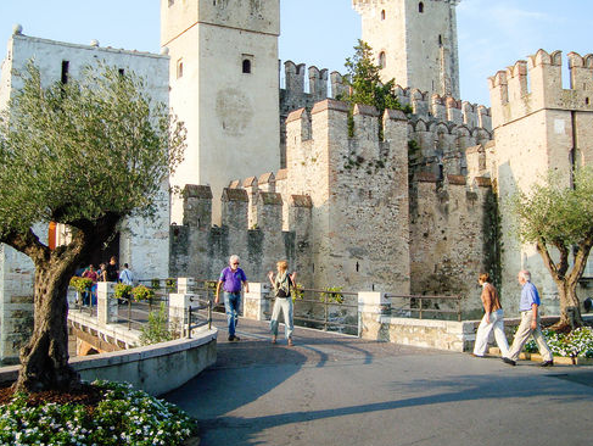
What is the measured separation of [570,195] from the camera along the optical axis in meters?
17.4

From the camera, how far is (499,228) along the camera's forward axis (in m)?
26.4

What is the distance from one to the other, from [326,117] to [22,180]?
15.0 meters

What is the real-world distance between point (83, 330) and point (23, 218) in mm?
9675

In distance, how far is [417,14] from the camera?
4747 cm

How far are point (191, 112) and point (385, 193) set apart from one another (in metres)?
10.6

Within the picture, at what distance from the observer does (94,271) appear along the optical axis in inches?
878

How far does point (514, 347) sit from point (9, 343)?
50.0ft

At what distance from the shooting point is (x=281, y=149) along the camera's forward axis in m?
33.1

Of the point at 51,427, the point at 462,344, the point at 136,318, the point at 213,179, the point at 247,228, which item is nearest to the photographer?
the point at 51,427

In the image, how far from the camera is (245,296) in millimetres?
19665

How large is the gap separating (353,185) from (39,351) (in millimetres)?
15938

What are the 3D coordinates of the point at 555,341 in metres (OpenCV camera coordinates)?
(4.94, 2.26, 13.37)

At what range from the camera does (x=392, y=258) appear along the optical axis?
930 inches

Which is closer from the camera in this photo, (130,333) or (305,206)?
(130,333)

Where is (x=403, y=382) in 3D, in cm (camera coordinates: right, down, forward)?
(154, 228, 1015)

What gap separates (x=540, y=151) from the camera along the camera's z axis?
24109mm

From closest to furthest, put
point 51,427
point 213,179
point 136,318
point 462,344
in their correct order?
point 51,427
point 462,344
point 136,318
point 213,179

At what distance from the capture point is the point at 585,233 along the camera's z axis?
16.6 metres

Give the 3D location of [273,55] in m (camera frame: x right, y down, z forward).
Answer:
(-1.06, -7.68, 31.98)

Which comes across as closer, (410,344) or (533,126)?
(410,344)

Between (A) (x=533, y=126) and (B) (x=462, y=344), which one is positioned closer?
(B) (x=462, y=344)

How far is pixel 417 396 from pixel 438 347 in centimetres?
503
